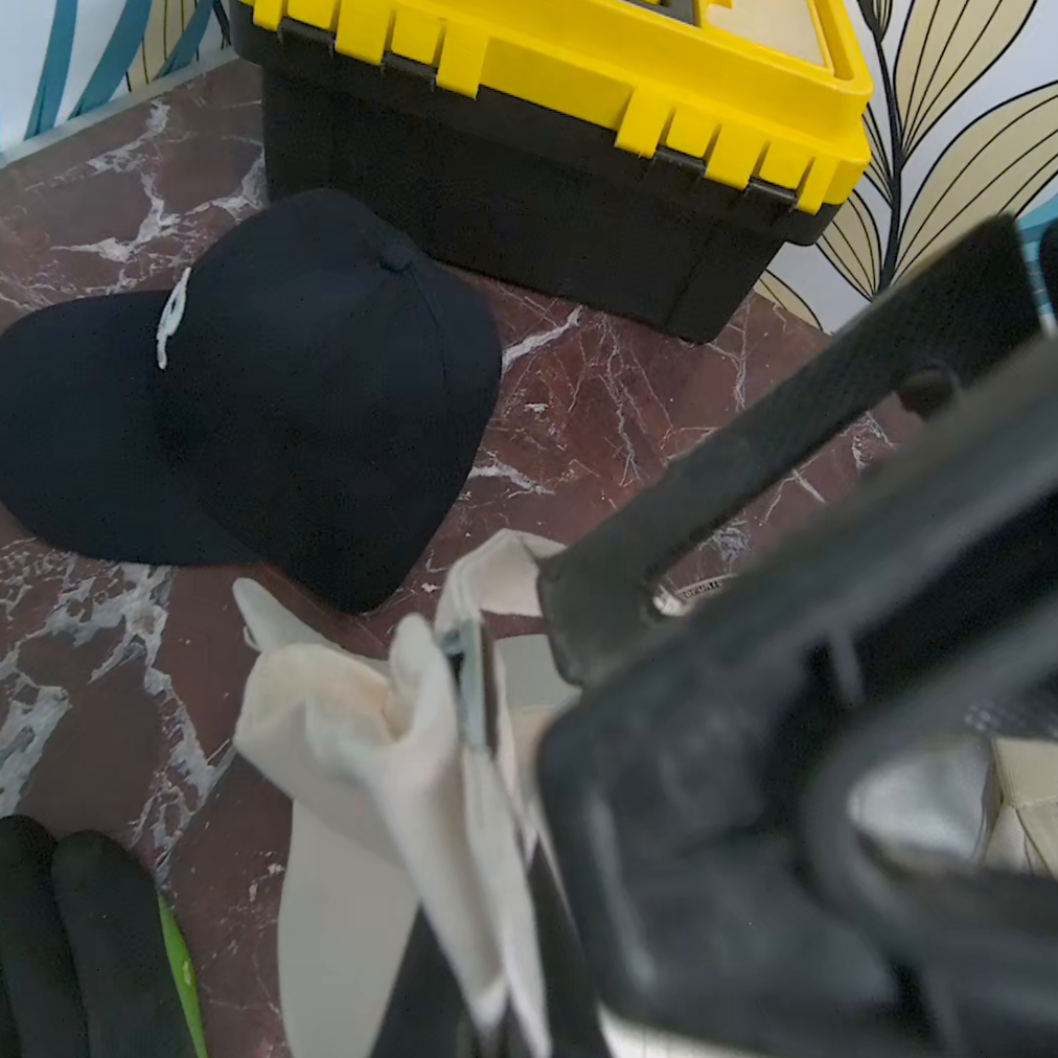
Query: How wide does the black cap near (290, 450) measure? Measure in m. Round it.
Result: 0.16 m
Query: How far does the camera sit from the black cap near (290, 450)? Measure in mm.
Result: 290 mm
